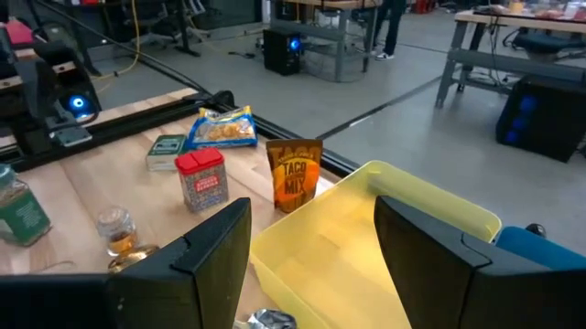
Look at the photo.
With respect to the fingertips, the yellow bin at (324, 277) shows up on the right side of the frame.
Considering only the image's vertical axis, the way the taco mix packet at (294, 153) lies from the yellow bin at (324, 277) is up.
